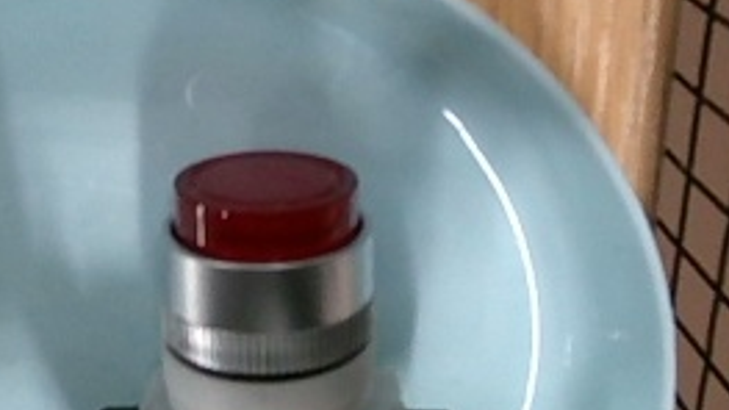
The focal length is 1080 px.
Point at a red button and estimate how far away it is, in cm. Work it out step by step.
Position in the image: (250, 203)
Endpoints: (176, 206), (356, 206)
Size in the image = 356 - 176 = 180 px
True size ≈ 2.2 cm
Depth = focal length × true size / size in the image = 1080 × 2.2 / 180 = 13.2 cm
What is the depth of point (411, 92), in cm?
14.1
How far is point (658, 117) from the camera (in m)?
0.16
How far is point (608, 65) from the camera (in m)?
0.15
